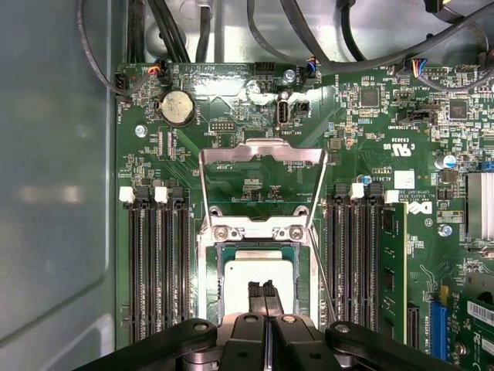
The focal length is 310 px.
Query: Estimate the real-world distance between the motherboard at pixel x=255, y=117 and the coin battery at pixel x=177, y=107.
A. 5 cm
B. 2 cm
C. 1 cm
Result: A
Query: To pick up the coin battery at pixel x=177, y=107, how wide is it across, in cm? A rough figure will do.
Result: 2 cm.
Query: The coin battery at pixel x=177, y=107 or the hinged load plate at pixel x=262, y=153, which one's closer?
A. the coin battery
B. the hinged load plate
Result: B
